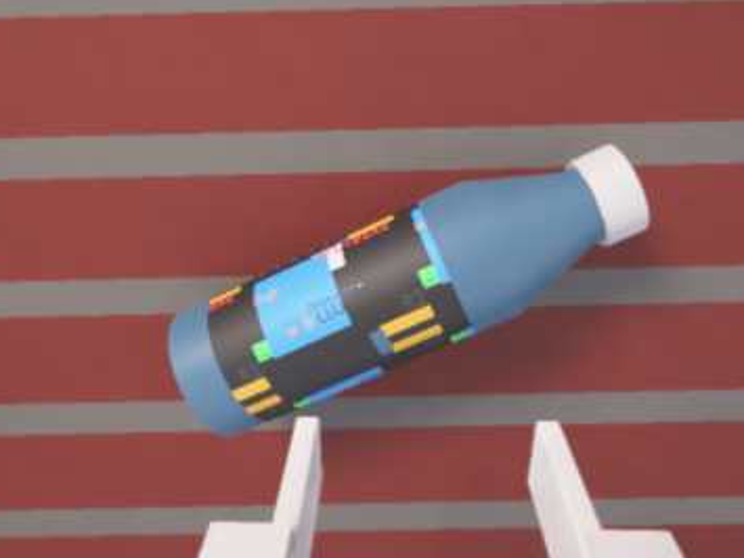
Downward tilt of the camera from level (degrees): 72°
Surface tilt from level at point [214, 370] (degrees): 19°
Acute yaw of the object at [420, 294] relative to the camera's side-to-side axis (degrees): 26°
